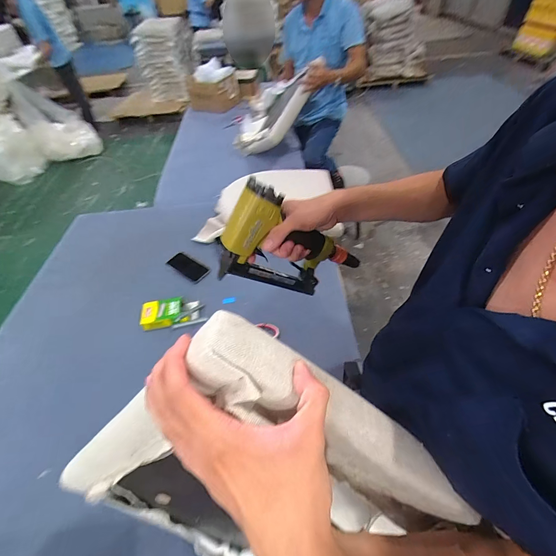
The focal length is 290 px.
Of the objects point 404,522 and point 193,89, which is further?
point 193,89

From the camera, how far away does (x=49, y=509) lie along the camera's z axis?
587 mm

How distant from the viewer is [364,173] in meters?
1.973

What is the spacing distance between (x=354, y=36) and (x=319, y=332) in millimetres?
1341

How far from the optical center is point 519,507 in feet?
0.643

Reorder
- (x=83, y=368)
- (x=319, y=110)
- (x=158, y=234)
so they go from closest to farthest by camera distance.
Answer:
(x=83, y=368) < (x=158, y=234) < (x=319, y=110)

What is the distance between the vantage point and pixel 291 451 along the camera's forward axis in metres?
0.191

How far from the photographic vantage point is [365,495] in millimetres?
264

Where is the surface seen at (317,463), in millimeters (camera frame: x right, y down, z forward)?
(26, 119, 188)

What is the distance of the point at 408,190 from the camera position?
444mm

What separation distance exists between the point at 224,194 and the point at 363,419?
1132 millimetres

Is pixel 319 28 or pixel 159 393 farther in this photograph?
pixel 319 28

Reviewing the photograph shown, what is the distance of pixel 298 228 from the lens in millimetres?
391

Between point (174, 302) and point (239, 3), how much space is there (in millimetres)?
2350

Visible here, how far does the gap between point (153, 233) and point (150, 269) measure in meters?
0.315

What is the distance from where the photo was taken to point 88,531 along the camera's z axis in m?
0.560

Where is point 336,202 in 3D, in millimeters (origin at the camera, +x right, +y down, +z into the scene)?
(81, -105, 408)

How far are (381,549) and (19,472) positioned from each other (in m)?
0.797

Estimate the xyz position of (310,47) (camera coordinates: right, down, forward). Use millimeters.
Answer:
(151, -1054, 1341)

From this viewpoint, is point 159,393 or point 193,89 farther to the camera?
point 193,89

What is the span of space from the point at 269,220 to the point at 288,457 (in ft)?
0.860

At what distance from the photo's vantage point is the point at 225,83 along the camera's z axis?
1.929 m

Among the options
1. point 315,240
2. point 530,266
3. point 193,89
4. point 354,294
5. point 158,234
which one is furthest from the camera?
point 193,89
